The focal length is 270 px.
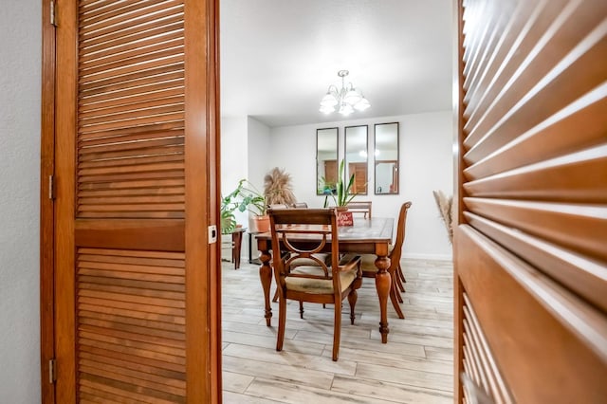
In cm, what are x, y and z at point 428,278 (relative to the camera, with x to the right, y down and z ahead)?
(160, 98, 343)

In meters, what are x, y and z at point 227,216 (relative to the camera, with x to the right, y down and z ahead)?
(-1.13, 0.22, 3.98)

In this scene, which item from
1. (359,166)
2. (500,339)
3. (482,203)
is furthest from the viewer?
(359,166)

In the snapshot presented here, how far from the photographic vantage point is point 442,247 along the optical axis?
4379mm

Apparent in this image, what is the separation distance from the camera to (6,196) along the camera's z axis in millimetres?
1096

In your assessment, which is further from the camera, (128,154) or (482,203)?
(128,154)

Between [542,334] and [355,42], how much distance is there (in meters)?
2.59

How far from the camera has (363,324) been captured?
2.21 meters

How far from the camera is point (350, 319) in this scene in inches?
89.7

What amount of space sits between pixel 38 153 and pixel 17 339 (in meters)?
0.79

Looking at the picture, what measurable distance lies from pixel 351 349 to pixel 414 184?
335cm

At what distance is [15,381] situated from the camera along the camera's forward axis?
1.11m

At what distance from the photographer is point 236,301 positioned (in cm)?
283

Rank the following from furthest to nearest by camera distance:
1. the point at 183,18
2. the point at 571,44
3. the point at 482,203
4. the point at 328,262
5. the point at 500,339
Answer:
1. the point at 328,262
2. the point at 183,18
3. the point at 482,203
4. the point at 500,339
5. the point at 571,44

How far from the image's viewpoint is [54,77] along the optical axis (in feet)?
3.71

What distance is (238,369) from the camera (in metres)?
1.67

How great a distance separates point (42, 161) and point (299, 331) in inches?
74.3

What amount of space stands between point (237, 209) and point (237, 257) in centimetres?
88

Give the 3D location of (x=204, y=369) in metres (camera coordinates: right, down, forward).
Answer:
(-0.35, 0.59, 0.95)

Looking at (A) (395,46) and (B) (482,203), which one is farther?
(A) (395,46)

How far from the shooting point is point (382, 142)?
4.61m

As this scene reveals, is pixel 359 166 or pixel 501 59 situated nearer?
pixel 501 59

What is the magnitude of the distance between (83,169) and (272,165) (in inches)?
164
